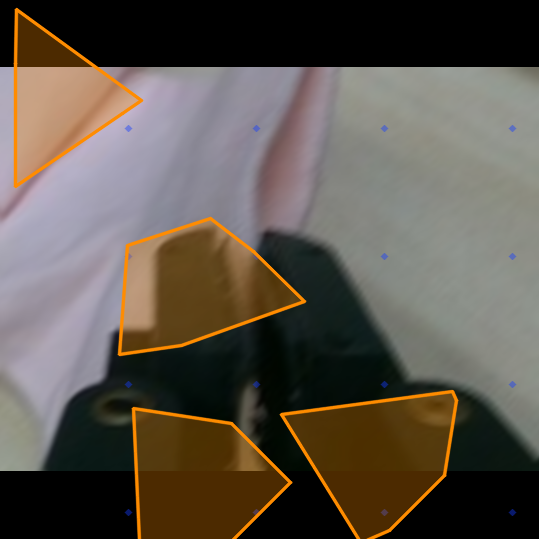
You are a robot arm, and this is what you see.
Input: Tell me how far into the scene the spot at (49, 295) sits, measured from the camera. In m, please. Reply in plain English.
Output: The spot at (49, 295) sits 0.157 m from the camera.
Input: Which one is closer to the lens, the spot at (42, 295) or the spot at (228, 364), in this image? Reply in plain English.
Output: Between the spot at (42, 295) and the spot at (228, 364), the lens is nearest to the spot at (228, 364).
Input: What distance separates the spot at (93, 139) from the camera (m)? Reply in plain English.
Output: The range from the camera to the spot at (93, 139) is 0.174 m.
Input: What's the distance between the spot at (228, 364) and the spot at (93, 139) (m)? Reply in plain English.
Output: The estimated distance from the spot at (93, 139) to the spot at (228, 364) is 0.113 m.
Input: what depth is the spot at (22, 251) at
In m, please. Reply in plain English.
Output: Seen from the camera, the spot at (22, 251) lies at a depth of 0.163 m.
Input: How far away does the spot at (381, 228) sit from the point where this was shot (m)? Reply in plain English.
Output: The camera sees the spot at (381, 228) at a depth of 0.165 m.
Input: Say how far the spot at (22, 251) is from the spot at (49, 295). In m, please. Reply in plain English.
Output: The distance separating the spot at (22, 251) and the spot at (49, 295) is roughly 0.014 m.
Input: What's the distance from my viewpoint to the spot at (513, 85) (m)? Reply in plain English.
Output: The photo places the spot at (513, 85) at a depth of 0.178 m.
